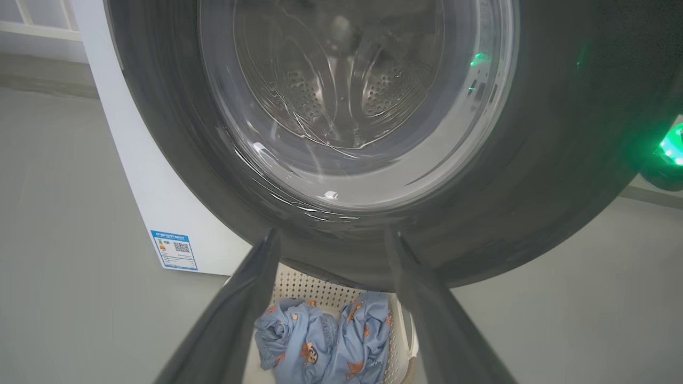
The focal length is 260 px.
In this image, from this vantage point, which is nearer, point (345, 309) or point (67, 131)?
point (345, 309)

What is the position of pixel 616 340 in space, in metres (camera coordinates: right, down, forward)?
(0.666, 0.368, 0.589)

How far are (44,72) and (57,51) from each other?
11.3cm

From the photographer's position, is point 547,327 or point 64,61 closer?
point 547,327

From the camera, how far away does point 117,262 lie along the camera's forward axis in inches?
21.05

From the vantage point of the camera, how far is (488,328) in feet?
1.845

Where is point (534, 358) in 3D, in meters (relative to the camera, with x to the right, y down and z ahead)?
(0.410, 0.358, 0.530)

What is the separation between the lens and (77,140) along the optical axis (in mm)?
819

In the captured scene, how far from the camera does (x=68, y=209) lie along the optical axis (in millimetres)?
613

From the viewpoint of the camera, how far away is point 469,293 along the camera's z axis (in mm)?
632

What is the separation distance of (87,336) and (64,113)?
0.912 m

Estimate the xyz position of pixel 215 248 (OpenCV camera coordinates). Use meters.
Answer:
(-0.227, 0.115, 0.487)

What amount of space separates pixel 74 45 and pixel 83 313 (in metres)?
1.126

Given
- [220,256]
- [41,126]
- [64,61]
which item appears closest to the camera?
[220,256]

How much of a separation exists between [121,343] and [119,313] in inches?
2.26

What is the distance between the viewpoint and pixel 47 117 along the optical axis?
2.882 ft

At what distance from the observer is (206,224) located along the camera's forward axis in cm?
44.7

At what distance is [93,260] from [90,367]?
0.730ft

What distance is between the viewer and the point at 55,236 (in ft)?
1.808

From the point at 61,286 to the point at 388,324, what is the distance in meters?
0.601

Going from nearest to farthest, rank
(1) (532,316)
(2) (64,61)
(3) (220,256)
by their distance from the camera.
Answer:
(3) (220,256) → (1) (532,316) → (2) (64,61)

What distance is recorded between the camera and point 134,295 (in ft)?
1.609

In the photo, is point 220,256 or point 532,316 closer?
point 220,256
